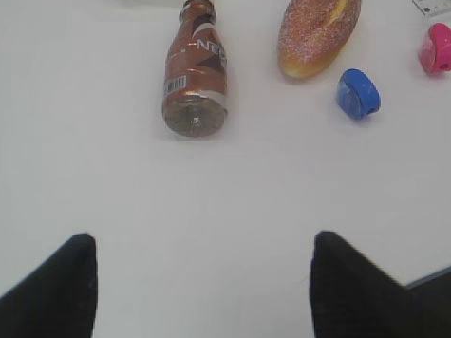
How far does the hand need to go straight ahead to be even with the coffee, in centimeters?
Around 28.1 cm
How far is the coffee laterally from where the fingertips are, in centimeters?
0.3 cm left
